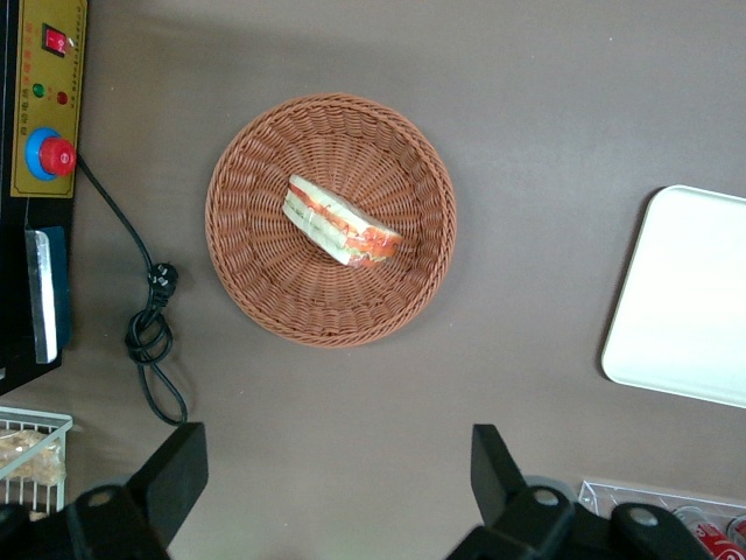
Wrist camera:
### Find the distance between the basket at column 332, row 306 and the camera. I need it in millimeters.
about 584mm

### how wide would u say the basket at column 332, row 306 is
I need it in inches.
about 11.5in

